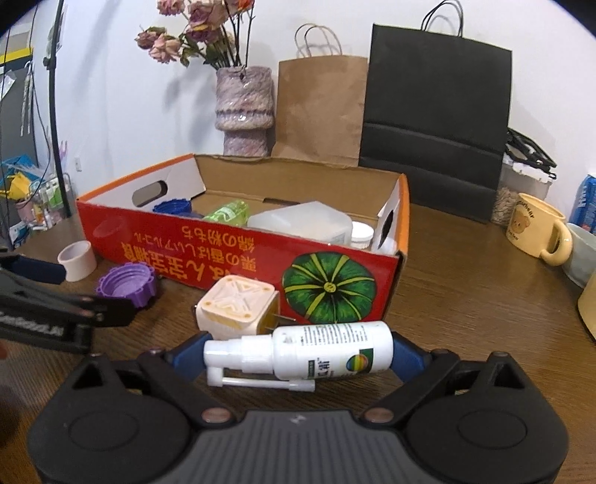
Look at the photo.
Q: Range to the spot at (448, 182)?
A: 41.5 centimeters
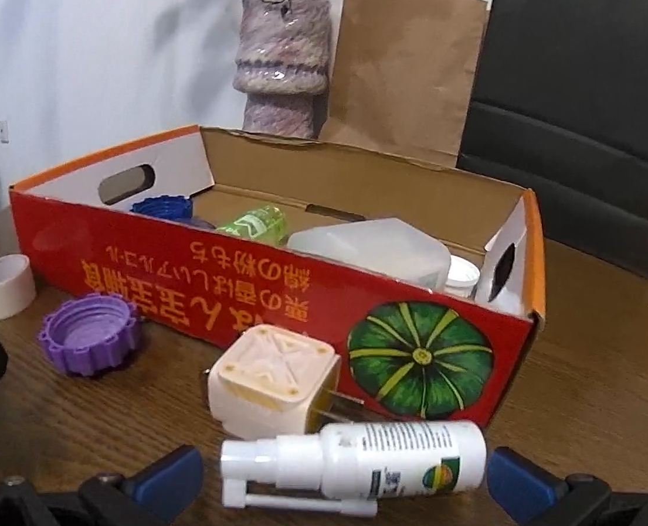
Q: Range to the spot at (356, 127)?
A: 59.4 centimeters
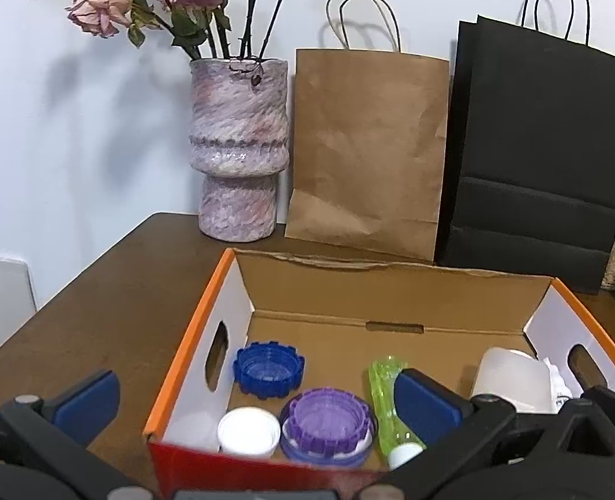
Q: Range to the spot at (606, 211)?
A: 48.8 centimeters
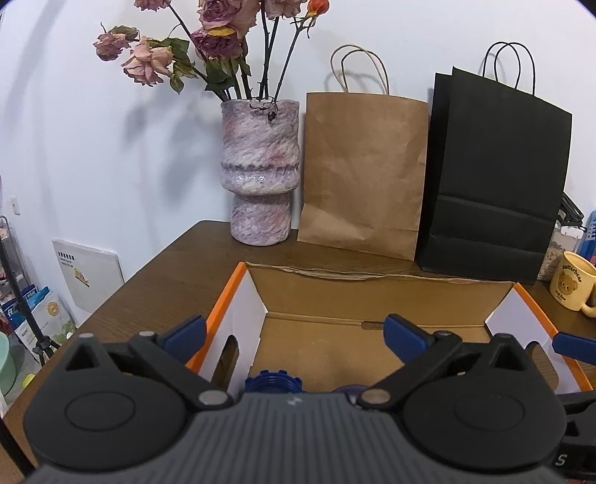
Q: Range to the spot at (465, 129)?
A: 32.9 centimeters
